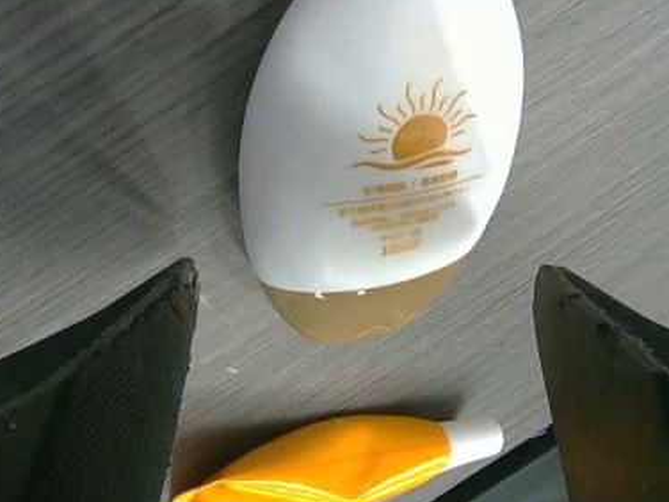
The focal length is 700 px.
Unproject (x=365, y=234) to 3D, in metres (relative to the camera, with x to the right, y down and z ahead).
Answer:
(0.007, -0.004, 0.145)

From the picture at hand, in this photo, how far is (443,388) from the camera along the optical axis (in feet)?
0.86

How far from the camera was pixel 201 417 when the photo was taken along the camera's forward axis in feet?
0.70

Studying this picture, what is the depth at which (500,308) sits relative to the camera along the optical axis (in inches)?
9.34

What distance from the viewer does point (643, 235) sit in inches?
9.53

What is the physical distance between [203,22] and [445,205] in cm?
6.1

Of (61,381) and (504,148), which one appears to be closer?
(61,381)

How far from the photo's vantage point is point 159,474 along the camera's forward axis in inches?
5.03

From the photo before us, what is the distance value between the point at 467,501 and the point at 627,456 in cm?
27.7

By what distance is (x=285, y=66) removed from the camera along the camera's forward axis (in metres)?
0.12

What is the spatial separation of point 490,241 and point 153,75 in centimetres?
11.5

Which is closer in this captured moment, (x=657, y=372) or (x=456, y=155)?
(x=657, y=372)

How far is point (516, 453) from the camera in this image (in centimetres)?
34.3

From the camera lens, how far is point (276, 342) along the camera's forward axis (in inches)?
7.95

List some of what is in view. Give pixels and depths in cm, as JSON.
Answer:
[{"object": "orange white-capped tube", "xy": [333, 461], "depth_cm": 23.0}, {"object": "white oval compact", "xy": [383, 120], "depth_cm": 12.7}]

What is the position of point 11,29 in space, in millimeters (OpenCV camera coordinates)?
(-52, -36, 114)

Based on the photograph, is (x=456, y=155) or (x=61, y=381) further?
(x=456, y=155)

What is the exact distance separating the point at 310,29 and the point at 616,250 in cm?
16.6
